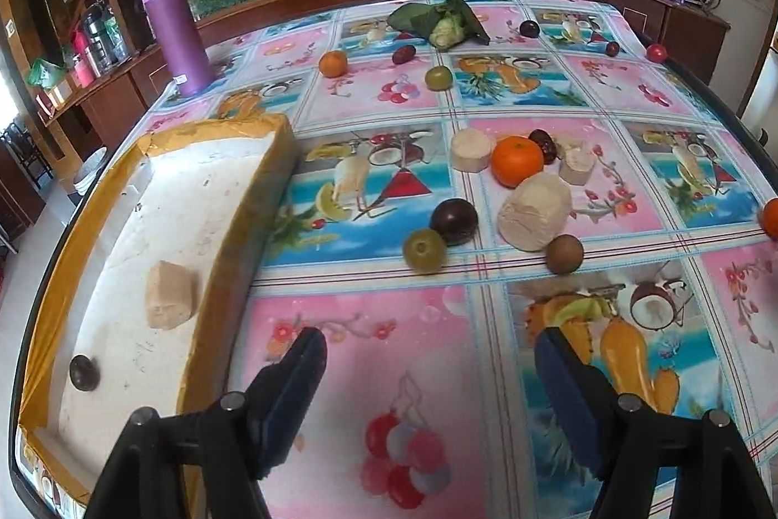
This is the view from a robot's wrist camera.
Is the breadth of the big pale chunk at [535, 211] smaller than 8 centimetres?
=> yes
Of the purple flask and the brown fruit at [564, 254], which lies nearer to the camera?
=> brown fruit
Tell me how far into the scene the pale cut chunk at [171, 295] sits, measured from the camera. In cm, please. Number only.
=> 15.8
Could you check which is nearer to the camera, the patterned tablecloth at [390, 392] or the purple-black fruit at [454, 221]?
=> patterned tablecloth
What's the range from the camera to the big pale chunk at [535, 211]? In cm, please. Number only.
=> 16.8
